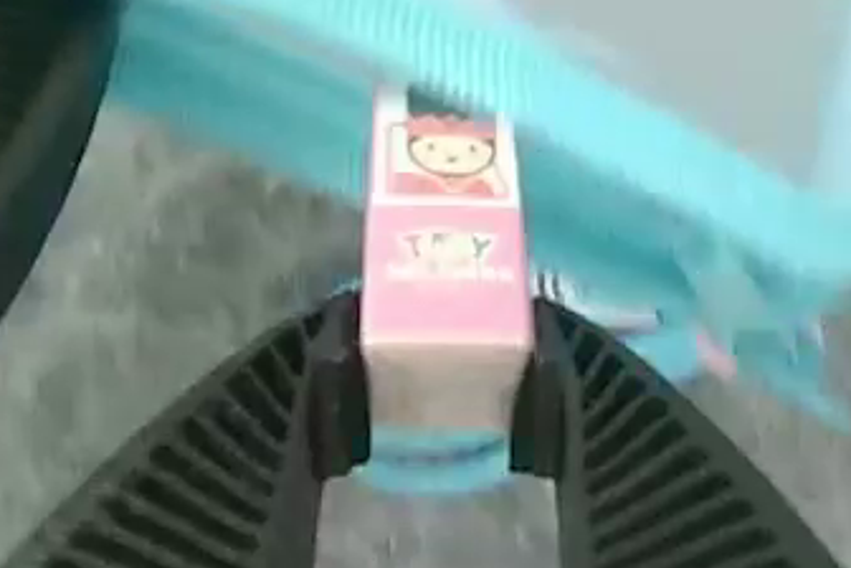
Q1. Hey, how wide's the pink block? Tell me briefly.
A1. From the image, the width of the pink block is estimated at 1.6 cm.

